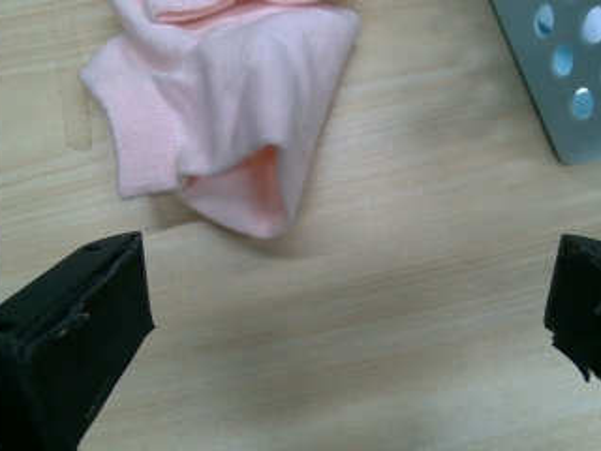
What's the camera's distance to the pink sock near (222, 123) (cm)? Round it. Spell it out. twelve centimetres
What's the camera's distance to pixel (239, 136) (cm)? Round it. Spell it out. twelve centimetres
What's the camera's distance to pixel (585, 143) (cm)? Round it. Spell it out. twelve centimetres
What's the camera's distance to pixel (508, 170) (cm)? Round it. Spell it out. fourteen centimetres
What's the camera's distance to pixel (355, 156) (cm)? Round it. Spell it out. fourteen centimetres
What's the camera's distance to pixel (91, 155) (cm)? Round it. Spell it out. fifteen centimetres
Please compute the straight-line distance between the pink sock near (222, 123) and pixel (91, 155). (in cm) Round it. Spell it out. six centimetres
